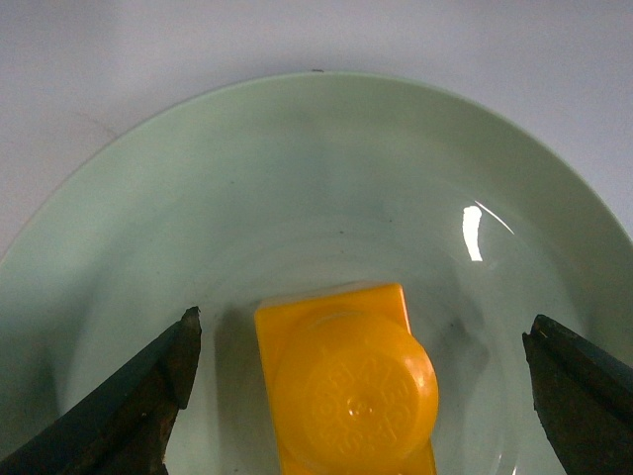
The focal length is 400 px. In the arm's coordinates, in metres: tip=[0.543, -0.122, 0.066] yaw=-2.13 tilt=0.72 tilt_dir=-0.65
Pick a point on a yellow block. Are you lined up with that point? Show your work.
Yellow block: at (347, 381)
Going straight down, the gripper lands at: (362, 336)
Error right in the picture ≈ -0.006 m
Error up in the picture ≈ -0.007 m
Picture right, in the arm's axes = (cos(yaw), sin(yaw)) = (cos(-2.13), sin(-2.13)) = (-0.531, -0.848)
Picture up, in the arm's axes = (-sin(yaw), cos(yaw)) = (0.848, -0.531)
Move = error right · picture right + error up · picture up = -0.006 · (-0.531, -0.848) + (-0.007) · (0.848, -0.531) = (-0.003, 0.009) m
Target = tip + move = (0.543, -0.122) + (-0.003, 0.009) = (0.540, -0.113) m
Distance to move = √((-0.003)² + 0.009²) = 0.009 m
Lined up (within 0.02 m)? 0.009 < 0.02, so yes
